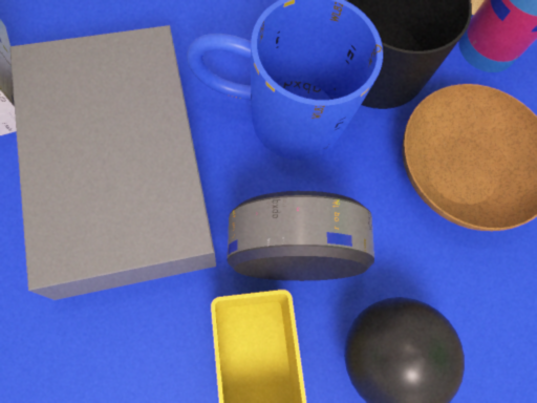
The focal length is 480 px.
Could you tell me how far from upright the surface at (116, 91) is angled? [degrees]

90°

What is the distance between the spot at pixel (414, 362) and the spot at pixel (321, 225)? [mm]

85 millimetres

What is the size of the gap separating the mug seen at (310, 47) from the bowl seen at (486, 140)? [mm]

38 millimetres

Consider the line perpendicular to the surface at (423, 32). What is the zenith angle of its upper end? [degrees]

88°

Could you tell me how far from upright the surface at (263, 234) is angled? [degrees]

55°

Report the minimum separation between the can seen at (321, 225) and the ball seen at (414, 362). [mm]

18 millimetres

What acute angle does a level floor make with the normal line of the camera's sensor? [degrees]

71°

